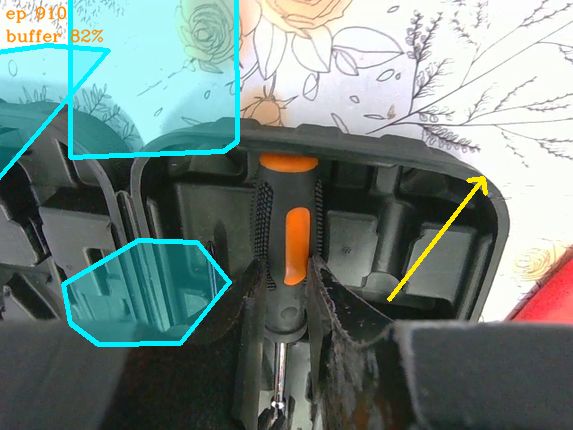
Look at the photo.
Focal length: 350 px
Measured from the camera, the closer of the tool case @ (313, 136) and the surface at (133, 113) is the tool case @ (313, 136).
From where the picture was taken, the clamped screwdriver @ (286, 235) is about 0.138 metres away.
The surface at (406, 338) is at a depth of 0.032 metres.
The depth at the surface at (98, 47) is 0.141 metres.
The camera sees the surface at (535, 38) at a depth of 0.117 metres.
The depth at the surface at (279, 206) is 0.134 metres.
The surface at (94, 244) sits 0.160 metres from the camera.
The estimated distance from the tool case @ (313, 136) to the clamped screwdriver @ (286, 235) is 0.039 metres.
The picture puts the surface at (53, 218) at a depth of 0.157 metres.
